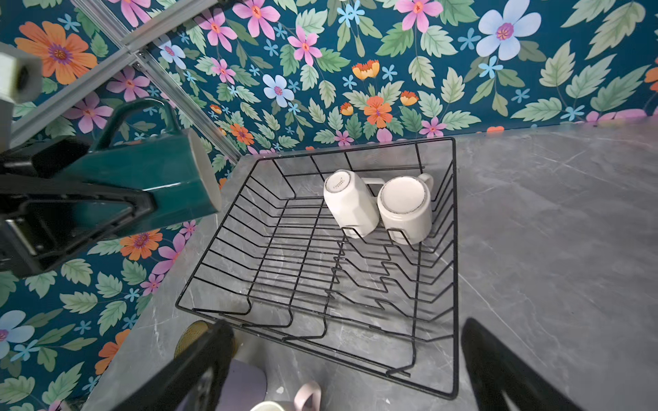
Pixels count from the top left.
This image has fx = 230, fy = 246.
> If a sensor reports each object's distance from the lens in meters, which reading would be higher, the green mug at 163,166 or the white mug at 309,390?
the white mug
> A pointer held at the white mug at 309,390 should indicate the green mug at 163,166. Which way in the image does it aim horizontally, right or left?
left
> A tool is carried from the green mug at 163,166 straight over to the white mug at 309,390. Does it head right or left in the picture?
right
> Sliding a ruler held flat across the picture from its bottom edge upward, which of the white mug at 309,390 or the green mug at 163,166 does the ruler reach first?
the white mug
